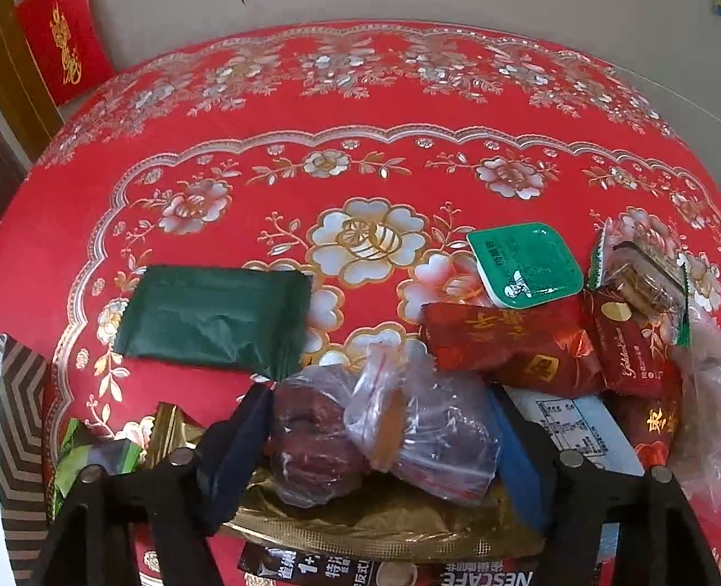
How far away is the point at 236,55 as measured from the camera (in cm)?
31.1

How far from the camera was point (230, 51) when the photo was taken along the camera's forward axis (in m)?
0.322

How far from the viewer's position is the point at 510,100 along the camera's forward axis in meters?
0.253

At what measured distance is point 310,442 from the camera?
0.089 meters

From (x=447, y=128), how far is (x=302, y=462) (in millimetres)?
230

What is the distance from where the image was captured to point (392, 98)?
0.800 feet

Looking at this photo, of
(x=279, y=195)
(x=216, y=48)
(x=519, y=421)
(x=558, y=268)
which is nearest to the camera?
(x=519, y=421)

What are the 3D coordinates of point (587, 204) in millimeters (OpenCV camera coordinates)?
(154, -62, 190)

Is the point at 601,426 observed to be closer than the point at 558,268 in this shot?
Yes

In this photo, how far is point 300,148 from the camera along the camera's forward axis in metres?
0.210

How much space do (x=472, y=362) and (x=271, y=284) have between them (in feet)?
0.301

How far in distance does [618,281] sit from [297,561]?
19.8cm

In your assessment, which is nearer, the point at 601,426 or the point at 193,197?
the point at 601,426

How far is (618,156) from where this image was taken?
22.2 centimetres

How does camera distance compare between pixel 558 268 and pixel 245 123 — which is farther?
pixel 245 123

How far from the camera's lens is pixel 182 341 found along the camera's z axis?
0.445ft

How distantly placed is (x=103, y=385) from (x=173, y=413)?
0.223 feet

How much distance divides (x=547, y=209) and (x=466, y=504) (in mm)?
175

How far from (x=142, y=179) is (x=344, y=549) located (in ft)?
0.840

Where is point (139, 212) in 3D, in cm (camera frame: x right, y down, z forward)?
(-14.7, -5.4, 18.8)

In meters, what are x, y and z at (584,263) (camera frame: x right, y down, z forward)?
(0.129, -0.018, 0.166)

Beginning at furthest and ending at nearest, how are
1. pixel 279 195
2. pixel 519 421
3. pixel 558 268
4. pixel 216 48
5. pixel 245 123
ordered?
pixel 216 48
pixel 245 123
pixel 279 195
pixel 558 268
pixel 519 421

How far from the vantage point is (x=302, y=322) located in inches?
5.73
